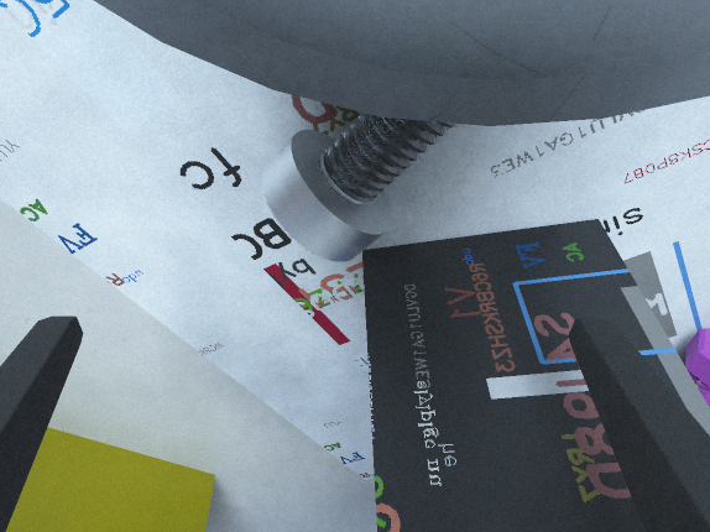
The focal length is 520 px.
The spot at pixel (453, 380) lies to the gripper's right.
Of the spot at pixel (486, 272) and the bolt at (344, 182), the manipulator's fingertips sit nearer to the bolt at (344, 182).
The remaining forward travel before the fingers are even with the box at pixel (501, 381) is eleven millimetres.
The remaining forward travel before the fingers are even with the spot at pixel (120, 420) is seventy-one millimetres.
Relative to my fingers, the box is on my right.
